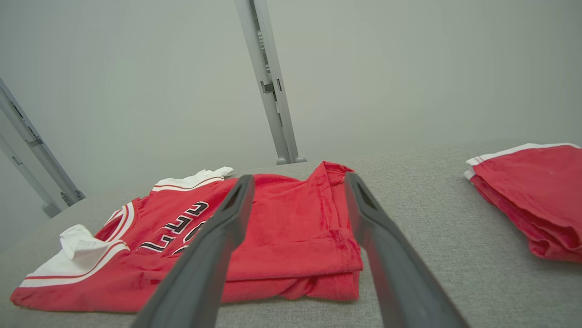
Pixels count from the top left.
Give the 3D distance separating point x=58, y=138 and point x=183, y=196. about 936 mm
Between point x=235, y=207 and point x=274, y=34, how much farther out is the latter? about 533 mm
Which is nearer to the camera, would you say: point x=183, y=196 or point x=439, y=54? point x=183, y=196
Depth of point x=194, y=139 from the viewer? about 825 mm
